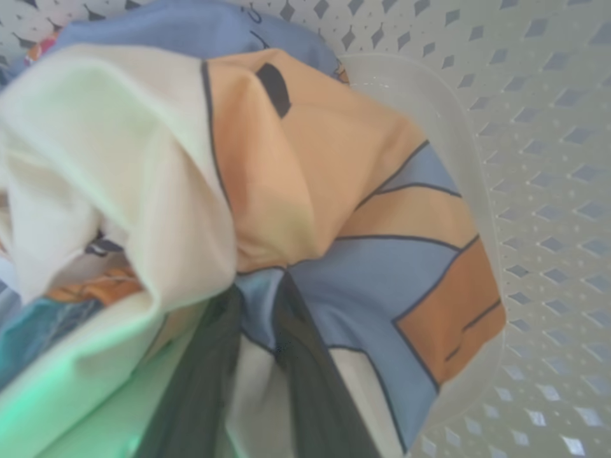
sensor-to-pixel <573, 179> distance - 0.15 meters
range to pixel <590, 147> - 0.14 meters
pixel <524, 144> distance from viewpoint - 0.15 meters
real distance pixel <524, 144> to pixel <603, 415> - 0.13 meters
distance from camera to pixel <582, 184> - 0.15 meters
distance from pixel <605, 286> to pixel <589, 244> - 0.02 meters
